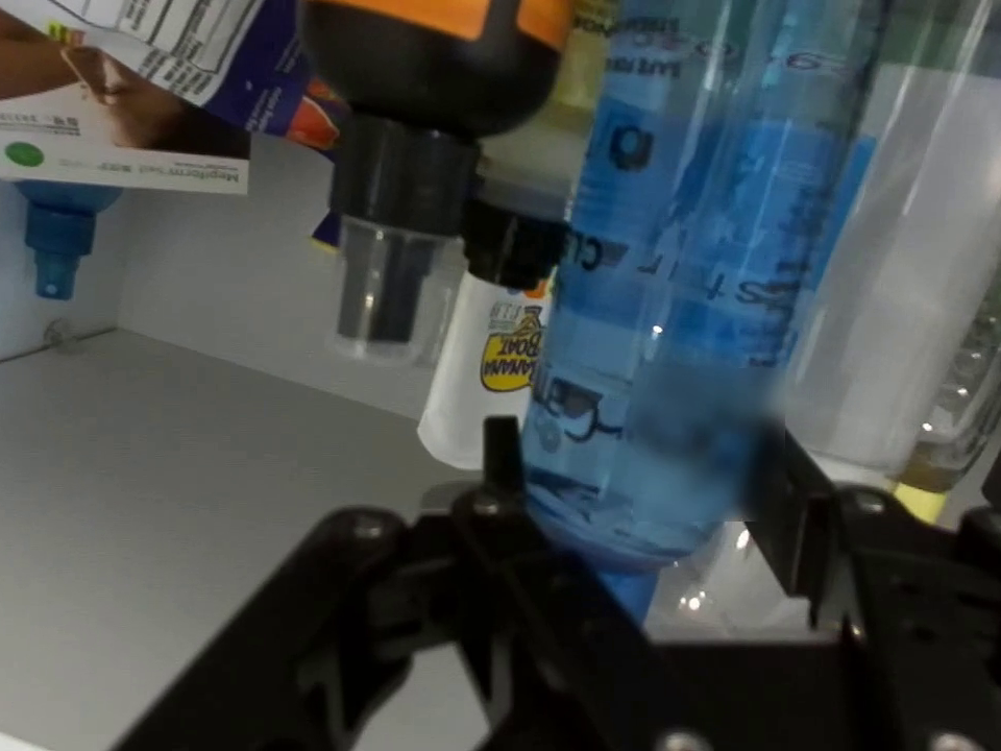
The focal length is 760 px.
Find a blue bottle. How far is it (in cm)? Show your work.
Position in the image: (724, 134)
Edge pixels: (564, 257), (793, 315)
Apparent size = √((793 − 564)² + (315 − 257)²) = 236 px
Real size ≈ 4.1 cm
Depth = focal length × real size / apparent size = 760 × 4.1 / 236 = 13.2 cm
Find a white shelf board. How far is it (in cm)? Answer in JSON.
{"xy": [70, 497], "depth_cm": 27.8}
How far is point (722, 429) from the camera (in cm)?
13.9
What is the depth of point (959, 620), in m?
0.091
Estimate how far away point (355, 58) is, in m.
0.125
